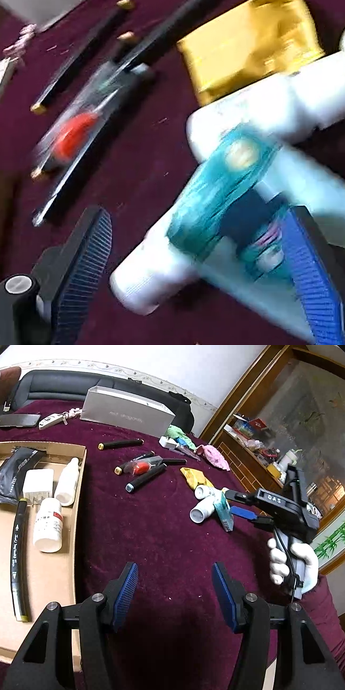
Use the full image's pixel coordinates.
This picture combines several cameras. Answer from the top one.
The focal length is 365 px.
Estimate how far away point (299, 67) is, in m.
0.173
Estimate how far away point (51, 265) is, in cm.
8.4
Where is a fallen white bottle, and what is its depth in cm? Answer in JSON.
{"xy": [147, 276], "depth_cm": 15.3}
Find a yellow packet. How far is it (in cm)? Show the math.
Location: (253, 43)
Opposite edges: (188, 72), (311, 15)
Size in pixels = sqrt((311 - 188)**2 + (72 - 15)**2) = 136 px
Actual size ~ 7.5 cm
Depth = focal length * actual size / size in pixels = 365 * 7.5 / 136 = 20.1 cm
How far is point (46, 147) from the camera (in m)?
0.278
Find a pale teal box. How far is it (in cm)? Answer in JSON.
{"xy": [341, 208], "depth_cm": 11.6}
